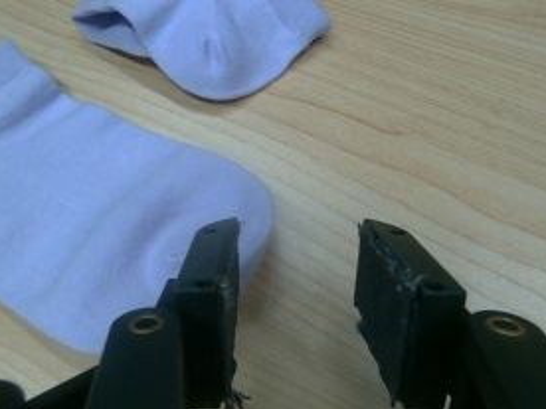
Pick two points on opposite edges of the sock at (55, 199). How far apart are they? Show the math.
True size ≈ 8.4 cm
Edges: (2, 301), (104, 109)
Apparent size = √((104 − 2)² + (301 − 109)²) = 217 px
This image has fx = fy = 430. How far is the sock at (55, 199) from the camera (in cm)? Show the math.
Depth = focal length × true size / apparent size = 430 × 8.4 / 217 = 16.6 cm
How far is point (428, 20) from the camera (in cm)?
19.3
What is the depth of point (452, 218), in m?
0.152
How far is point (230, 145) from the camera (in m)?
0.170
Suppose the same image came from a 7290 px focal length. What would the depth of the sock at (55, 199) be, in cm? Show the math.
Depth = focal length × true size / apparent size = 7290 × 8.4 / 217 = 282.2 cm
